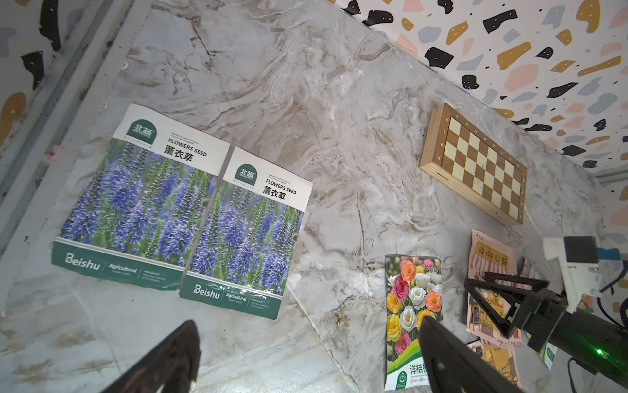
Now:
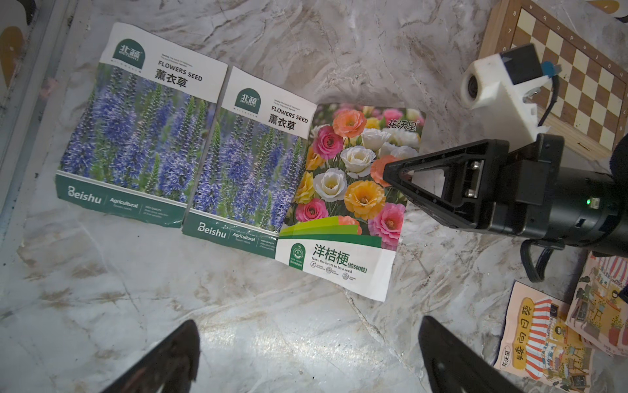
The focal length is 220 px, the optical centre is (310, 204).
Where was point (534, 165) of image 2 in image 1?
moved
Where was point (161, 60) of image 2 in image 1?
[171, 138]
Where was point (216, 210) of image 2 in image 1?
[211, 272]
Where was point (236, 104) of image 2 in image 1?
[236, 177]
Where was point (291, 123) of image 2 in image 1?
[282, 194]
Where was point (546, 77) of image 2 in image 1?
moved
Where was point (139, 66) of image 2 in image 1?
[150, 142]
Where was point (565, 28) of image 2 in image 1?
[480, 132]
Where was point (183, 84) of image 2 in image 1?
[189, 158]
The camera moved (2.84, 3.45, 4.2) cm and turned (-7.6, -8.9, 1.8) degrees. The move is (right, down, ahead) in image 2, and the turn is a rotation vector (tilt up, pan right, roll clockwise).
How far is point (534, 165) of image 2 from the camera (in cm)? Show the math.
In image 1: it moved, so can't triangulate
Depth by eye ~ 14.6 cm
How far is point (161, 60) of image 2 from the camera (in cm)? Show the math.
In image 1: (171, 138)
Lens distortion: small, but non-square pixels can throw off triangulation
Depth by eye ~ 22.4 cm
